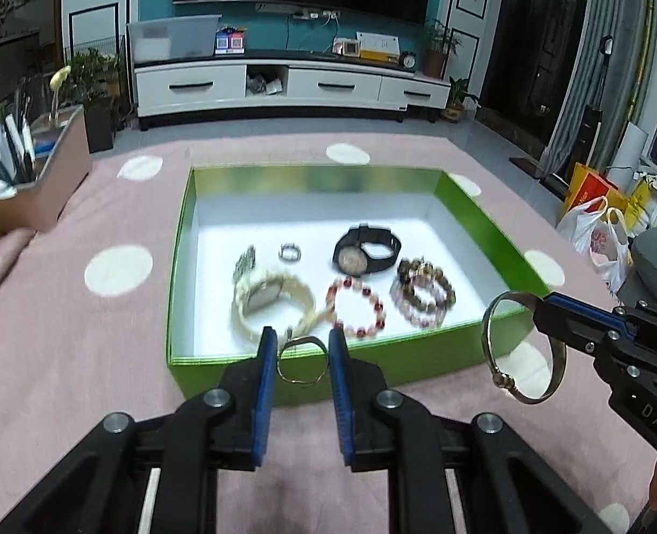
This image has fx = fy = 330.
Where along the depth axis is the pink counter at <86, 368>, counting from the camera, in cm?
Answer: 19.2 cm.
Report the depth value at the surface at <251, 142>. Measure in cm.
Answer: 48.3 cm.
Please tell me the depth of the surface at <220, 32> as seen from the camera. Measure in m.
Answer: 1.378 m.
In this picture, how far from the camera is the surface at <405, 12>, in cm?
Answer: 170.4 cm.
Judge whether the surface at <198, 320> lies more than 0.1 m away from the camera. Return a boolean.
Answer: True
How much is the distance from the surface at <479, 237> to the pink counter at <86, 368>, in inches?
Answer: 14.5 in.
